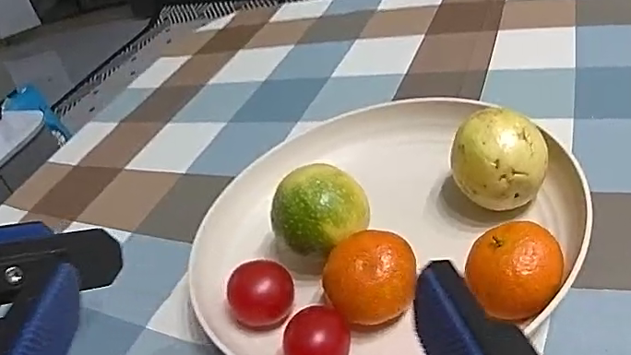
<question>From this vantage point, how far off is the red tomato near (257, 289)?</question>
<answer>Roughly 0.248 m</answer>
<question>Is the width of the red tomato near (257, 289) above 0.014 m? (yes/no)</question>
<answer>Yes</answer>
<question>How far is the orange near (370, 268) from where the picture was taken?</question>
<answer>Roughly 0.224 m</answer>
<question>Tell me the distance between the camera and the plate near (391, 147).</question>
<answer>Roughly 0.334 m</answer>
<question>Between the green fruit near (319, 206) and the plate near (391, 147), how far is it?</question>
<answer>Roughly 0.098 m</answer>
